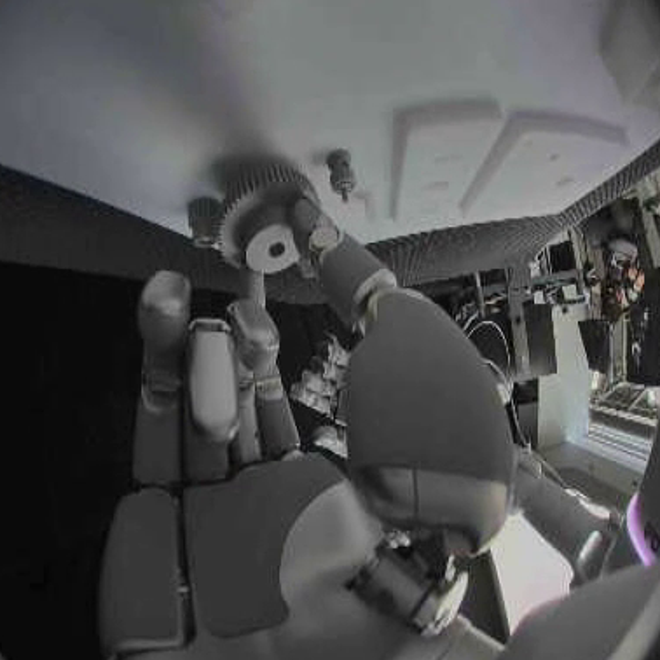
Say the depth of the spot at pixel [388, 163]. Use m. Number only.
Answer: 0.126
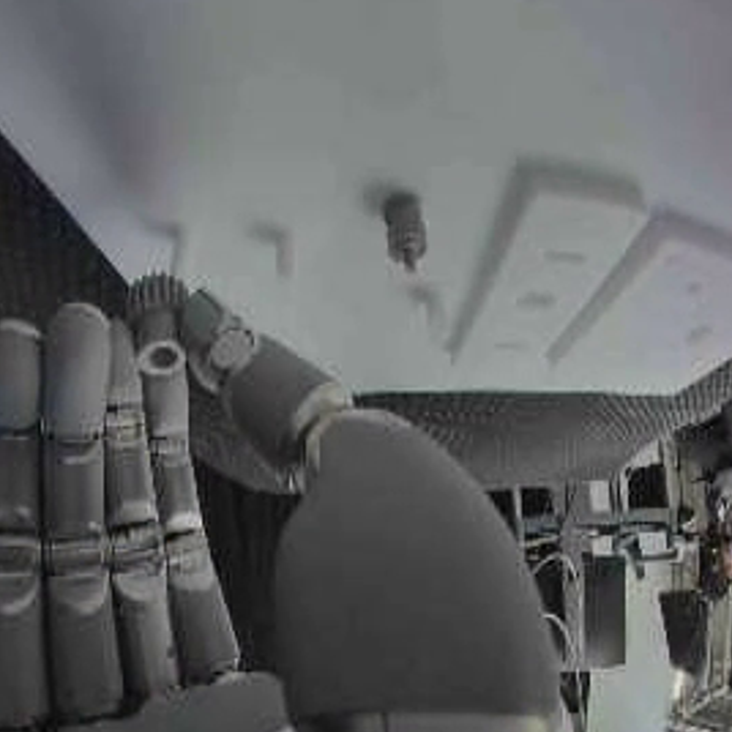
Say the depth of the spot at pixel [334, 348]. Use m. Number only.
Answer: 0.219
